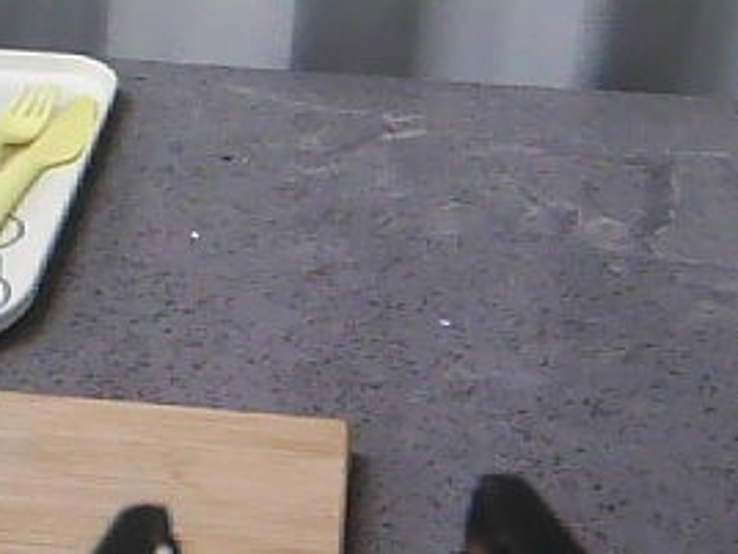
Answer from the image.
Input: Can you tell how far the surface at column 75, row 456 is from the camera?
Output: 411 millimetres
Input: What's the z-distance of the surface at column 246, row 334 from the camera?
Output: 506 millimetres
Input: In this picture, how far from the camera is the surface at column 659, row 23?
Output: 741 millimetres
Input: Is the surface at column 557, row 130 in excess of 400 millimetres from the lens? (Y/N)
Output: Y
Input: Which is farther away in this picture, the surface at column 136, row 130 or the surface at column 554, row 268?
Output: the surface at column 136, row 130
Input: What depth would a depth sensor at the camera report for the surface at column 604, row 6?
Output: 729 millimetres
